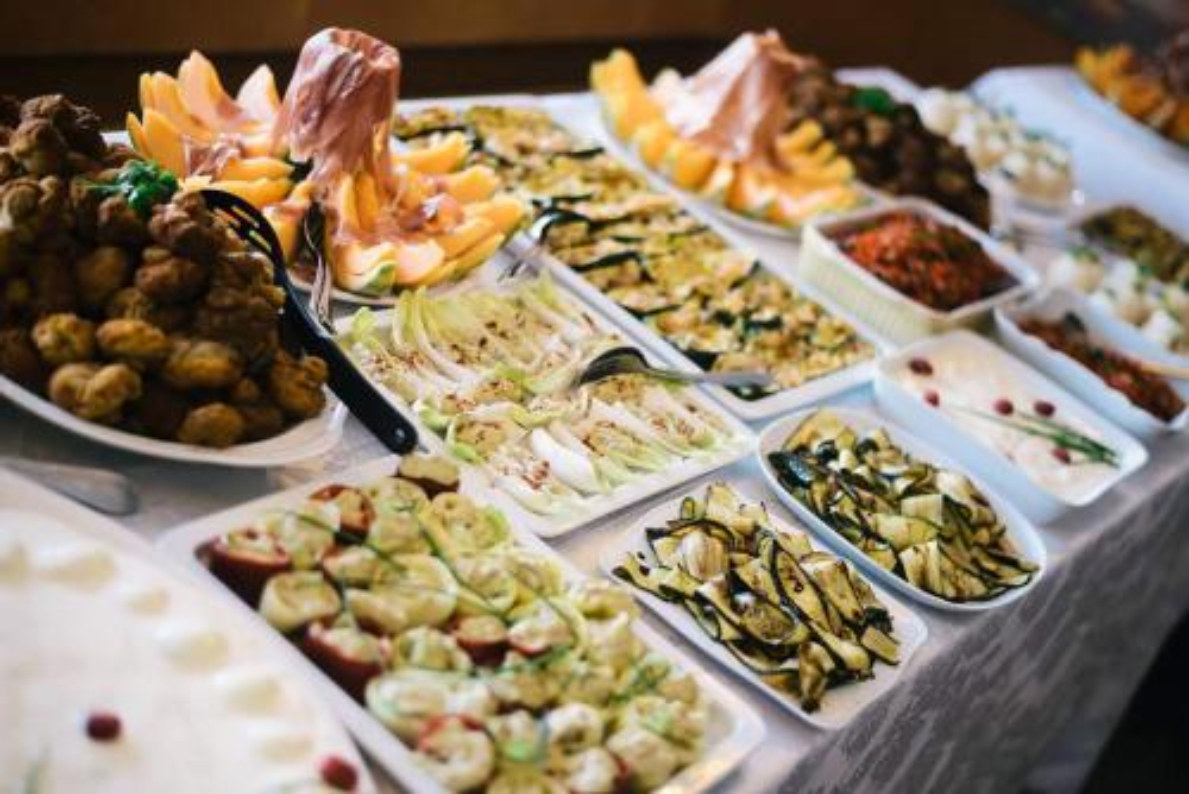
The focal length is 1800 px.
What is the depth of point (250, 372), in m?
1.198
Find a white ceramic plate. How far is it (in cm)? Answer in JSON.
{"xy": [602, 500], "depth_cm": 130.4}
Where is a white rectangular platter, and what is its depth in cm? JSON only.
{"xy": [621, 317], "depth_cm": 154.9}
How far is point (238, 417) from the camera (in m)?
1.172
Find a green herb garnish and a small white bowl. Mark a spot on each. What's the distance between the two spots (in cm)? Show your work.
Green herb garnish: at (1052, 433), depth ≈ 161.3 cm
Small white bowl: at (890, 298), depth ≈ 171.1 cm
Gap across the image ≈ 18.1 cm
Depth gap = 171.1 − 161.3 = 9.8 cm
Straight-line distance = √(gap across the image² + depth gap²) = √(18.1² + 9.8²) = 20.6 cm
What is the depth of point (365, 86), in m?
1.441
